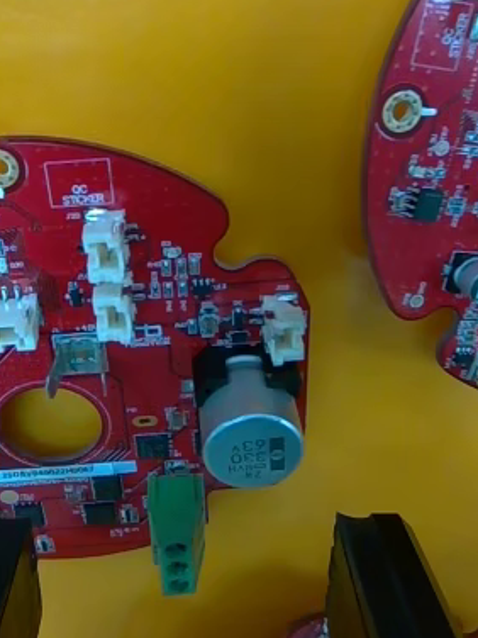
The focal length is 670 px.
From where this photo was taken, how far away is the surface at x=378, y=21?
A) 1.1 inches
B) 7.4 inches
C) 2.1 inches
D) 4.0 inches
D)
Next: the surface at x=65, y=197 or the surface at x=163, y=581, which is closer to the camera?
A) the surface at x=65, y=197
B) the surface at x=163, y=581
A)
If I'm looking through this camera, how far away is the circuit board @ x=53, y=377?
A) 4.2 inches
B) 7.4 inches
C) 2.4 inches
A)
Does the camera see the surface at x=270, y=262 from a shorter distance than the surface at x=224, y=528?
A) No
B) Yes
B)
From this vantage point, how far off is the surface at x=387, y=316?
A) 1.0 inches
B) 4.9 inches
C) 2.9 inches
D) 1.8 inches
B)
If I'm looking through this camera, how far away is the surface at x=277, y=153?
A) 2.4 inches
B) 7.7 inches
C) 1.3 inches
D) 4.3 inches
D)
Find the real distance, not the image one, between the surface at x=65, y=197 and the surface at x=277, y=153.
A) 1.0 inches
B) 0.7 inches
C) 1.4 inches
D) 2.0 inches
C)
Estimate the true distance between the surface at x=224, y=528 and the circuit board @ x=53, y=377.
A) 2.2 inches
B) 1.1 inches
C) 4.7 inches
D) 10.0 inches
A)
